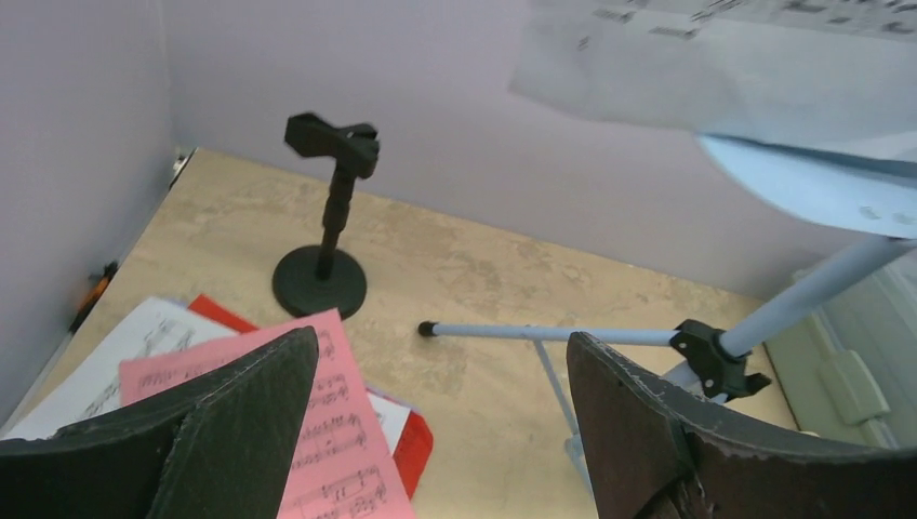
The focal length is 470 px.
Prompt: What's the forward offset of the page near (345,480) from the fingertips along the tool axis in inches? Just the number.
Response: 2.3

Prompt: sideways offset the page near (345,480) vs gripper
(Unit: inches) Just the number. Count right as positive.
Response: -4.2

